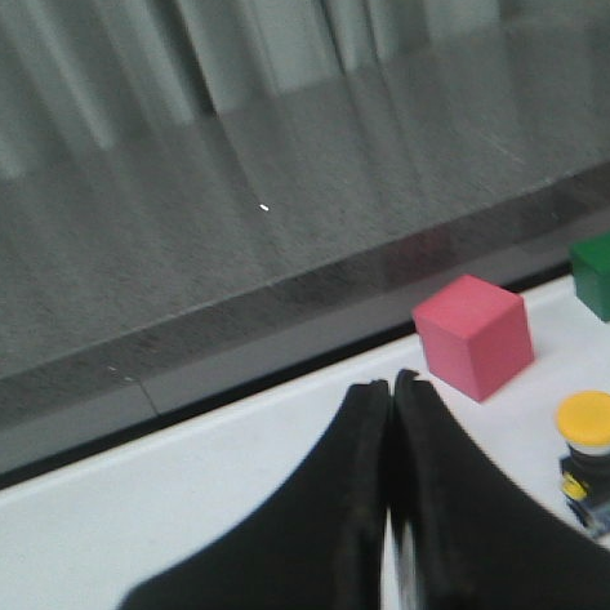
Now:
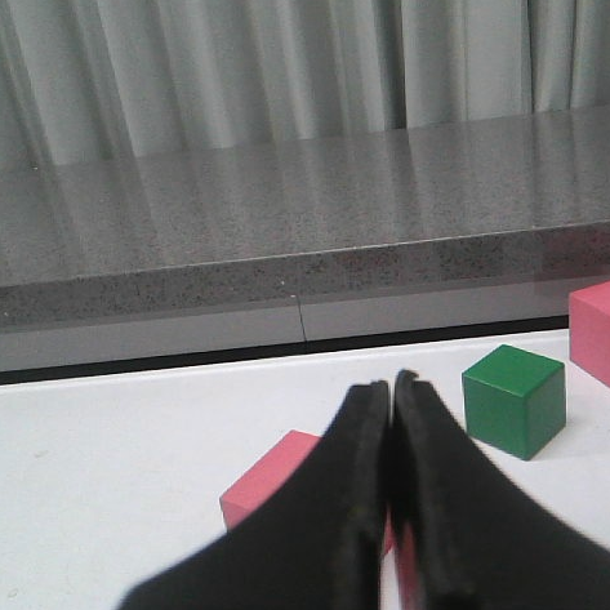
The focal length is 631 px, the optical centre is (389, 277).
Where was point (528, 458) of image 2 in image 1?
hidden
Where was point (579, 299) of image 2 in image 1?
[423, 317]
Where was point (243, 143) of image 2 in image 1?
[31, 164]
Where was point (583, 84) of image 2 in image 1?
[385, 31]
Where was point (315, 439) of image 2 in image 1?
hidden
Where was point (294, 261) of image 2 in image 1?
[117, 345]
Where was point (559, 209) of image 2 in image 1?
[385, 216]
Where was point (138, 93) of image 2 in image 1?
out of view
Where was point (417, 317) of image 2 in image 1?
[270, 359]
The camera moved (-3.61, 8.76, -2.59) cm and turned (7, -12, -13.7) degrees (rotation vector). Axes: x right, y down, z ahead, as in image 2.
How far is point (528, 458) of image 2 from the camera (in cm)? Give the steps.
Same point in image 1: hidden, so can't triangulate
Estimated depth ≈ 40.8 cm
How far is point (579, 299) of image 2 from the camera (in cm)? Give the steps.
Same point in image 1: (423, 317)
Lens distortion: small
With the camera's turn undone = (423, 317) rotated by (-7, 12, 13.7) degrees = (539, 421)
Disparity in y = 421 - 299 = 122 px
Pixels from centre = 421 - 277 = 144 px
Depth = (focal length * move down - pixels from centre * move ahead) / disparity = (631 * 8.76 - 144 * (-2.59)) / 122 = (5527.56 - (-372.96)) / 122 = 5900.52 / 122 = 48.4 cm
